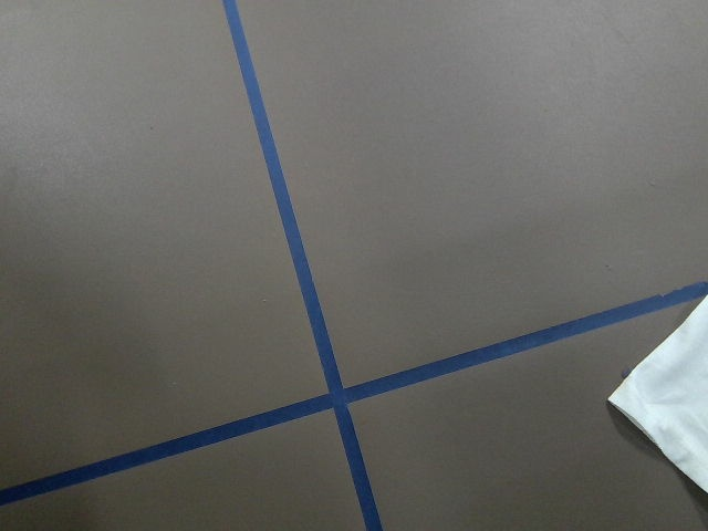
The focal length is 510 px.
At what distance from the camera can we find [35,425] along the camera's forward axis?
35.1 cm

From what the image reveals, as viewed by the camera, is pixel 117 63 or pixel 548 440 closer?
pixel 548 440

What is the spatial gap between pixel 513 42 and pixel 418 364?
253mm

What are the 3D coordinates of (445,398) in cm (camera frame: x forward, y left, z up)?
(34.5, -6.1, -8.7)

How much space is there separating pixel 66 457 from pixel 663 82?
0.501m

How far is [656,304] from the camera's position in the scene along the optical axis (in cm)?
35.1

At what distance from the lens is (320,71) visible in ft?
1.287

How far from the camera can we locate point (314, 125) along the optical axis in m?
0.384

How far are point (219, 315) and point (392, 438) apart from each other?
145 mm

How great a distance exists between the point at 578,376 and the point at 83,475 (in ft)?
1.107

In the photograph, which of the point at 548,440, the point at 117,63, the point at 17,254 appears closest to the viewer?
the point at 548,440

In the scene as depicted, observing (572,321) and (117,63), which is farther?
(117,63)

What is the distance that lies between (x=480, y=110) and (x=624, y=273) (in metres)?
0.155

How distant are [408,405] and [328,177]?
17.1cm

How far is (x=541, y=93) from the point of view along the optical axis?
1.255ft

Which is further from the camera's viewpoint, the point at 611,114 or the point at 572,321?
the point at 611,114

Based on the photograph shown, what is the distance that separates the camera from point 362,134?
15.02 inches

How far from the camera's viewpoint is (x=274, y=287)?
36.3 centimetres

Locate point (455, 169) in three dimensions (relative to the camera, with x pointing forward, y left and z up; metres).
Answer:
(0.374, -0.073, 0.072)

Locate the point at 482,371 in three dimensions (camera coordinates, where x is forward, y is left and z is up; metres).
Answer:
(0.347, -0.086, -0.069)

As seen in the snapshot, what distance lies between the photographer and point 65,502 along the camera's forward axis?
0.341m

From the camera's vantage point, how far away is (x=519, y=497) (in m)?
0.331

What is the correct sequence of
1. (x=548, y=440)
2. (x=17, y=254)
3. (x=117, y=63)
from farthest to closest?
(x=117, y=63), (x=17, y=254), (x=548, y=440)
